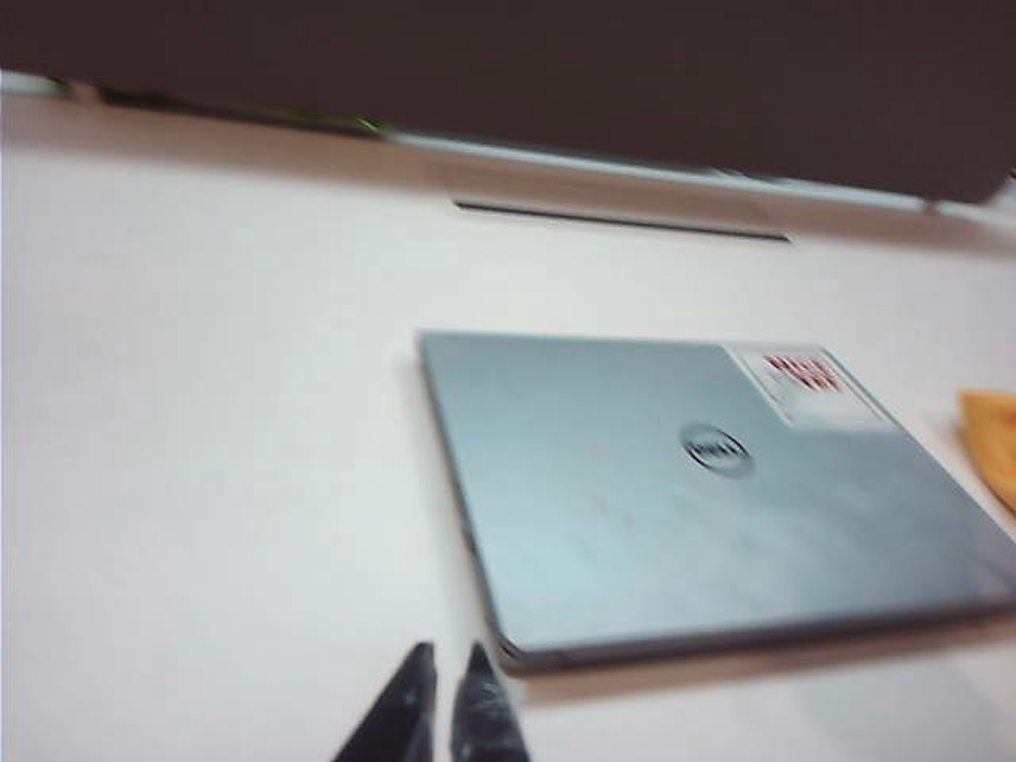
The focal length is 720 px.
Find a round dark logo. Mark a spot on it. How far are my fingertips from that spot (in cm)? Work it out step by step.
Where the fingertips would meet: pixel (450, 671), depth ≈ 9.5 cm
Round dark logo: pixel (710, 445), depth ≈ 43.5 cm
Forward = object depth − fingertip depth = 43.5 − 9.5 = 34.0 cm
Right of the fingertips ≈ 12.3 cm
Down from the fingertips ≈ 0.0 cm
Straight-line distance = √(forward² + right² + down²) = √(34.0² + 12.3² + 0.0²) = 36.2 cm
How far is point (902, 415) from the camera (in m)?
0.553
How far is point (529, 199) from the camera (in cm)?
72.3
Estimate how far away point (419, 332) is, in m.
0.462
